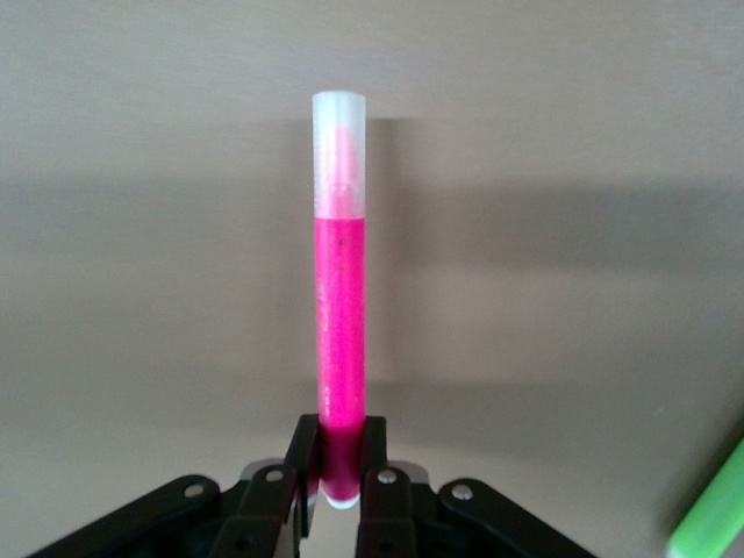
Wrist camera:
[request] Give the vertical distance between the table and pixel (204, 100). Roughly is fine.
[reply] 0mm.
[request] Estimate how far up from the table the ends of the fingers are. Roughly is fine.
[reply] 25mm.
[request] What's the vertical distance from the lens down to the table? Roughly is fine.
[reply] 161mm.
